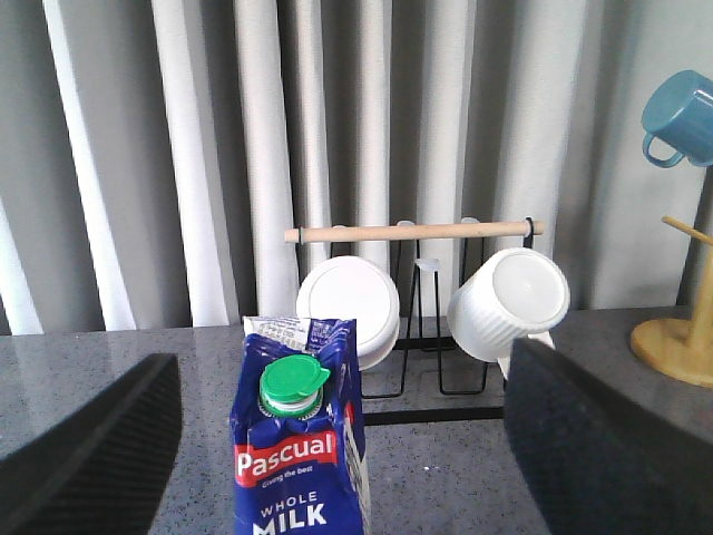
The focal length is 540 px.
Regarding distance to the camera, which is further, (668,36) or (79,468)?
(668,36)

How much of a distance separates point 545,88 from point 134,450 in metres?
0.60

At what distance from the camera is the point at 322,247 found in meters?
0.64

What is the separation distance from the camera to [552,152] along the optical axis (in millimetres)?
631

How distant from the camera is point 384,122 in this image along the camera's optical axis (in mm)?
607

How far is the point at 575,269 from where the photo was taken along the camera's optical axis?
730 millimetres

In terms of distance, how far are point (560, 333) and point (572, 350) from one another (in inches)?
1.51

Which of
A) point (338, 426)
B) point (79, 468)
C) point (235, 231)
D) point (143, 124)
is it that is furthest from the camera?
point (235, 231)

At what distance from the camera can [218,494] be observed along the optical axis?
451mm

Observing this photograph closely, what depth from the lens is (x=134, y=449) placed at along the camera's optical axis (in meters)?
0.09

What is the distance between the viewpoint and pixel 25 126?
608mm

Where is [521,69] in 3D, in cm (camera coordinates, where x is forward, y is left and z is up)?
(61.0, -18.3, 19.2)

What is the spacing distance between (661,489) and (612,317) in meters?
0.71

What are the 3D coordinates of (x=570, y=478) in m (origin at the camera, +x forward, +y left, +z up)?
(0.085, -0.033, -0.036)

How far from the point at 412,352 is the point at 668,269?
359 millimetres

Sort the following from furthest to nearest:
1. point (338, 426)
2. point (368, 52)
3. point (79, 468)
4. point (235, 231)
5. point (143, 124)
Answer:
point (235, 231)
point (143, 124)
point (368, 52)
point (338, 426)
point (79, 468)

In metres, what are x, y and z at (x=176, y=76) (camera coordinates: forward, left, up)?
(0.573, 0.189, 0.174)

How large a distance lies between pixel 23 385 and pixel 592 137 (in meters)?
0.71

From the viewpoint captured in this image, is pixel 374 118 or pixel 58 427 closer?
pixel 58 427

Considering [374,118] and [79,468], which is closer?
[79,468]

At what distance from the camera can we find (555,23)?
576 millimetres

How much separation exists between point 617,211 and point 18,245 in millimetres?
719

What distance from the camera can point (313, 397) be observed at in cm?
25.8
